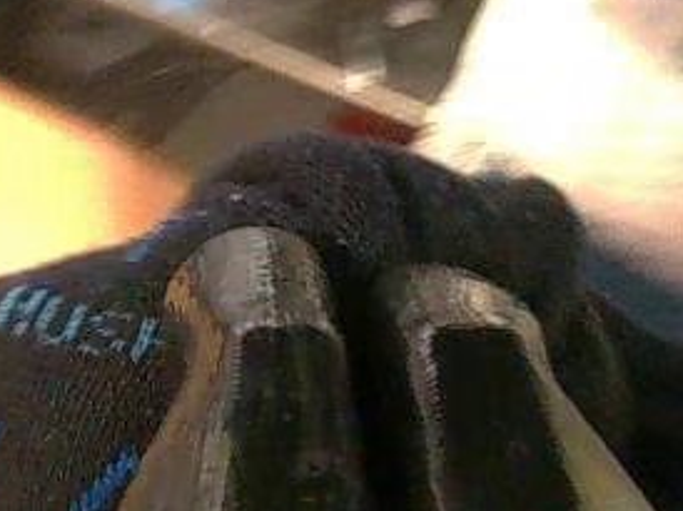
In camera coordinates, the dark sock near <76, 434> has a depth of 10.2 centimetres.
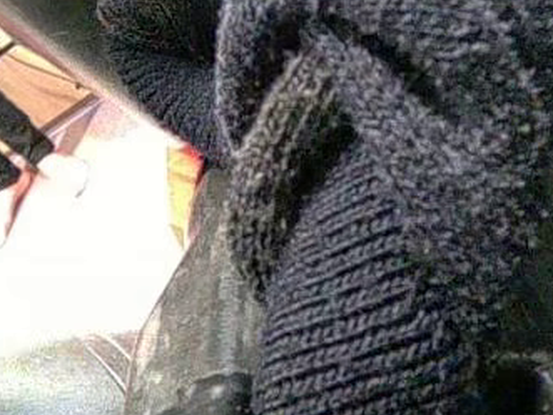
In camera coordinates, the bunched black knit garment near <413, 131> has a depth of 5.5 centimetres.
